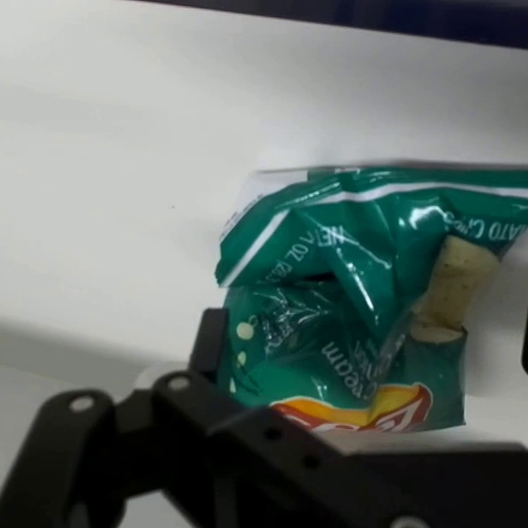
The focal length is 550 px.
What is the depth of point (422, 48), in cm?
15.0
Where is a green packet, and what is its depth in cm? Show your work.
Pixel: (337, 235)
Opposite edges: (388, 430), (390, 167)
Size in pixels = √((390 − 388)² + (430 − 167)²) = 263 px
Real size ≈ 9.1 cm
Depth = focal length × real size ÷ size in pixels = 550 × 9.1 ÷ 263 = 19.0 cm
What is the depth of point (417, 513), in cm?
7.2
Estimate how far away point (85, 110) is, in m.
0.199
